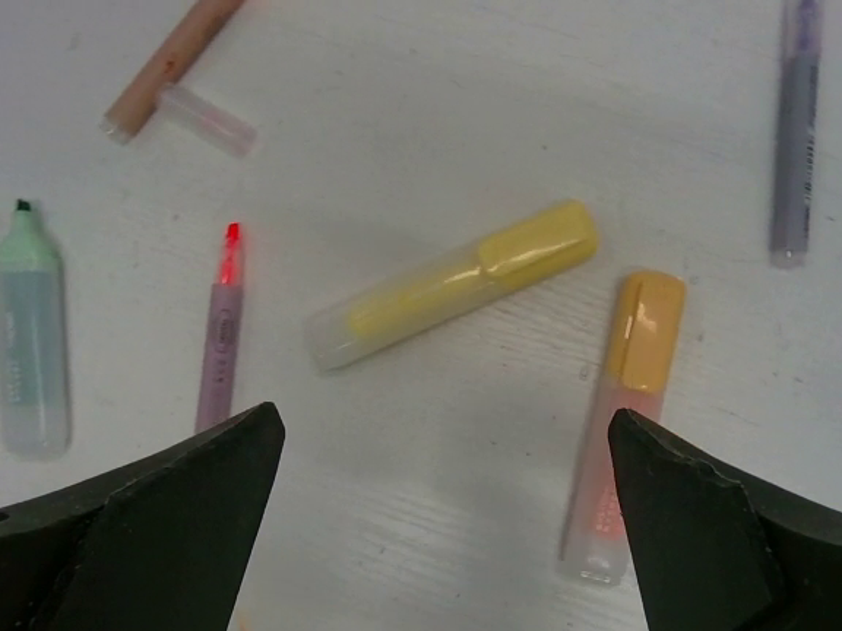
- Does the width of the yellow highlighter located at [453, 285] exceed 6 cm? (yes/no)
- no
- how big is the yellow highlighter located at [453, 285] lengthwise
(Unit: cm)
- about 12.2 cm
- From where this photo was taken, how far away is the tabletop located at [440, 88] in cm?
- about 23.3 cm
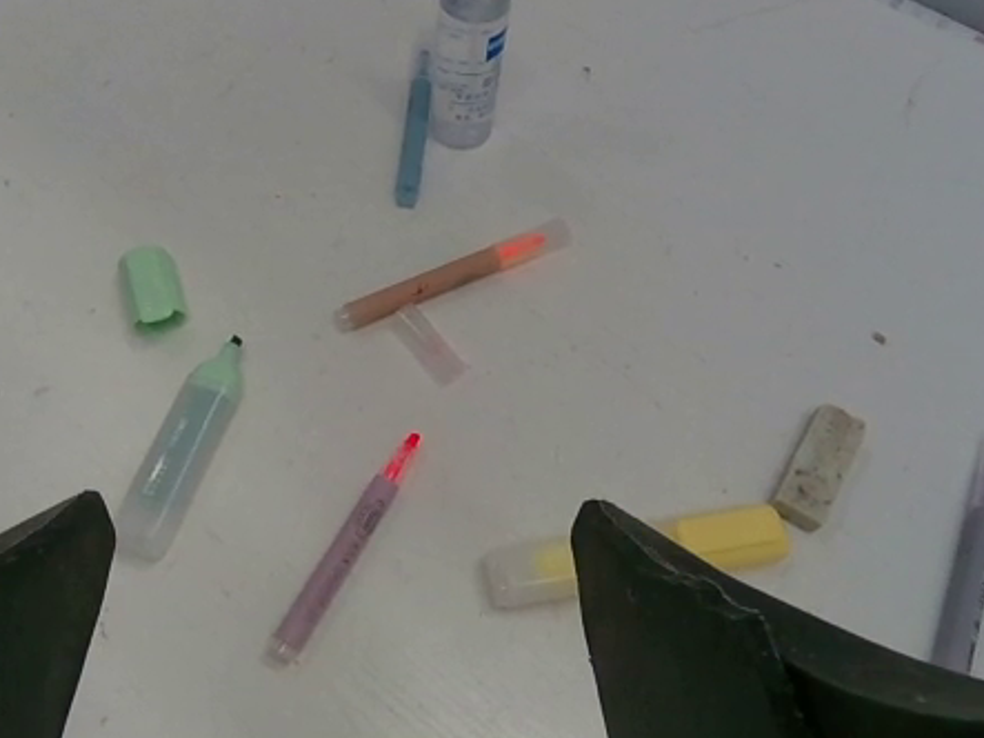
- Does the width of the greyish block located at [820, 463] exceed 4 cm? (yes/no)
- no
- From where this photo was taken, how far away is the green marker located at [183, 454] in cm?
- about 35.1 cm
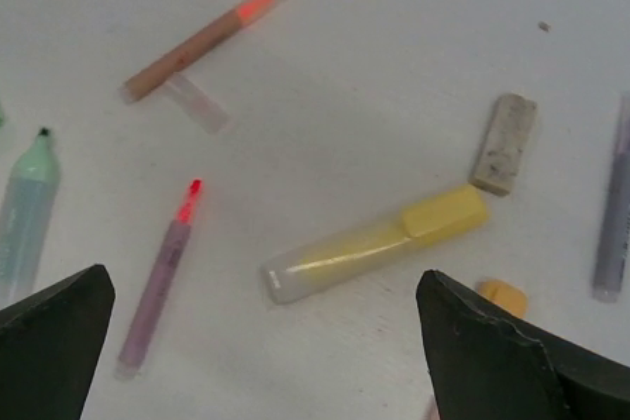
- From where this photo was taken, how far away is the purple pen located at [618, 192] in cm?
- about 28.9 cm
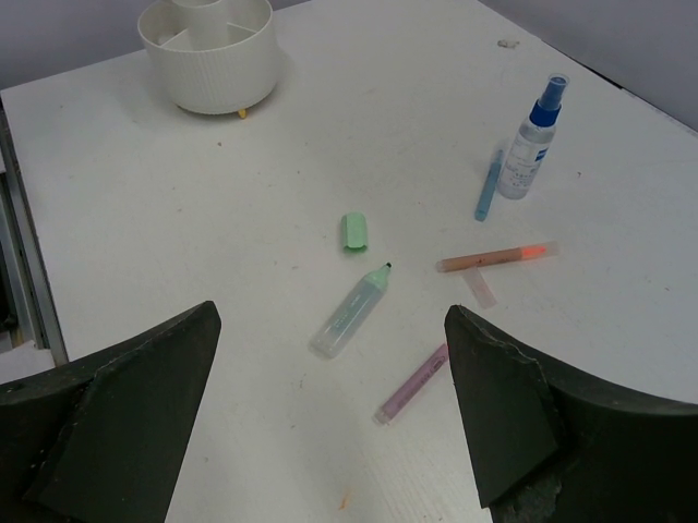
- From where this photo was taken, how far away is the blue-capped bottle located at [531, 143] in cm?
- about 39.0 cm
